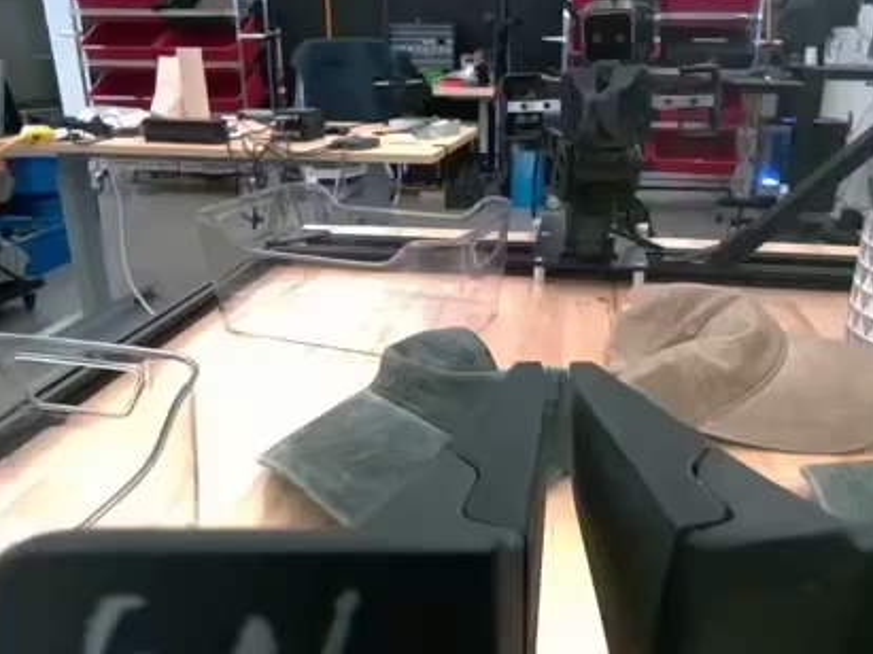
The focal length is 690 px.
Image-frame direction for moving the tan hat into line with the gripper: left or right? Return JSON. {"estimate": "left"}
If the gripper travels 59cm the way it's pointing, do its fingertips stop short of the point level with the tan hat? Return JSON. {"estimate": false}
